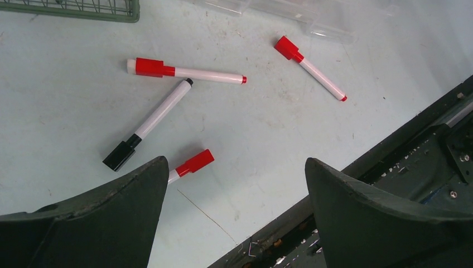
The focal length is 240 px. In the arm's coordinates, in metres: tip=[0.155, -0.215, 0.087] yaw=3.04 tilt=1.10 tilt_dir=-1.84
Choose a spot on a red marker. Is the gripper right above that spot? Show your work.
Red marker: pixel (202, 159)
Spot straight below the gripper: (207, 169)
Gap right in the picture ≈ -0.008 m
Gap up in the picture ≈ 0.008 m
Picture right, in the arm's axes = (cos(yaw), sin(yaw)) = (cos(3.04), sin(3.04)) = (-0.995, 0.101)
Picture up, in the arm's axes = (-sin(yaw), cos(yaw)) = (-0.101, -0.995)
Move = gap right * picture right + gap up * picture up = -0.008 * (-0.995, 0.101) + 0.008 * (-0.101, -0.995) = (0.007, -0.009) m
Target = tip + move = (0.155, -0.215) + (0.007, -0.009) = (0.162, -0.224) m
Length of the move = sqrt(0.007^2 + (-0.009)^2) = 0.011 m
Lined up (within 0.02 m)? 0.011 < 0.02, so yes
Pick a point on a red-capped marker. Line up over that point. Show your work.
Red-capped marker: pixel (284, 47)
Spot straight below the gripper: (207, 169)
Gap right in the picture ≈ 0.080 m
Gap up in the picture ≈ 0.135 m
Picture right, in the arm's axes = (cos(yaw), sin(yaw)) = (cos(3.04), sin(3.04)) = (-0.995, 0.101)
Picture up, in the arm's axes = (-sin(yaw), cos(yaw)) = (-0.101, -0.995)
Move = gap right * picture right + gap up * picture up = 0.080 * (-0.995, 0.101) + 0.135 * (-0.101, -0.995) = (-0.093, -0.126) m
Target = tip + move = (0.155, -0.215) + (-0.093, -0.126) = (0.062, -0.341) m
Length of the move = sqrt((-0.093)^2 + (-0.126)^2) = 0.157 m
Lined up before the move (within 0.02 m)? 0.157 >= 0.02, so no
